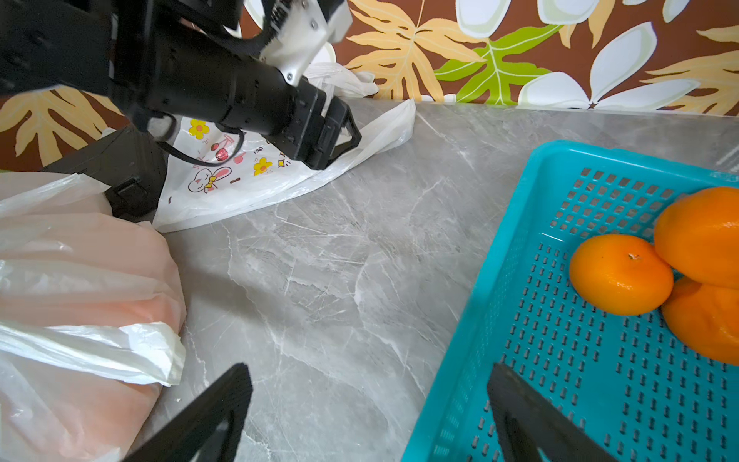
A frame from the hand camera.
1. For the oranges to come early in a sideways sweep across the picture, which side should the sweep start on, left or right?
right
2. Would the oranges survive a crop that discards everything to the right of the gripper?
no
